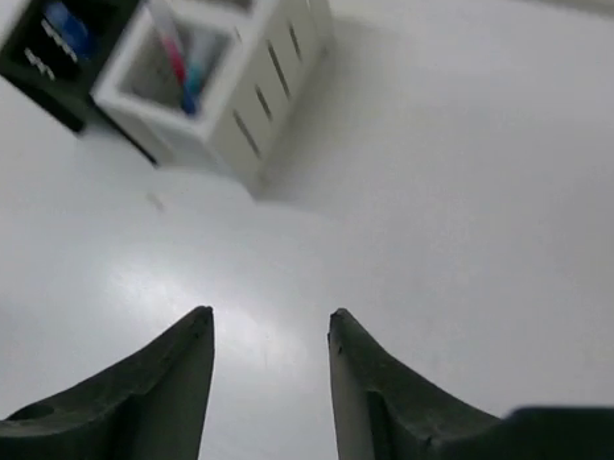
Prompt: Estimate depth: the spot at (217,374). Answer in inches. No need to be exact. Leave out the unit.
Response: 18

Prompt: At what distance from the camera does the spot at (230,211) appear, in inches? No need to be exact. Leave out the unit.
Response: 19

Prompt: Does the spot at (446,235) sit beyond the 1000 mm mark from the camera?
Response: Nope

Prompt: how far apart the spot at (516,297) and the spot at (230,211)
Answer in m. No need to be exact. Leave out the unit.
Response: 0.26

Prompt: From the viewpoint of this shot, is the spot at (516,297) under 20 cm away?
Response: Nope

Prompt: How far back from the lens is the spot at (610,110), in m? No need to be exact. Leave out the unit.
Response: 0.46

